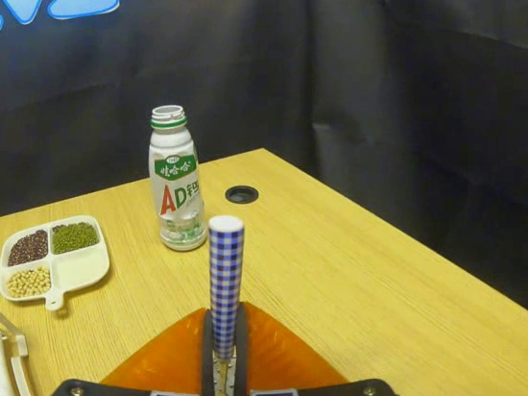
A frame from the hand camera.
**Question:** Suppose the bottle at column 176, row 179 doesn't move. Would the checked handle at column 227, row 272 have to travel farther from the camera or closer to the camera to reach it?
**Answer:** farther

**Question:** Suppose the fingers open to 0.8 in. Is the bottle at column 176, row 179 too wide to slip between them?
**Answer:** yes

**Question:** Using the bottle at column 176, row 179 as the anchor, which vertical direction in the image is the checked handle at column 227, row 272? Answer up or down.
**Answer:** down

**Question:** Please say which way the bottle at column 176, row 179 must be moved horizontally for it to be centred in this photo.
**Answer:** right

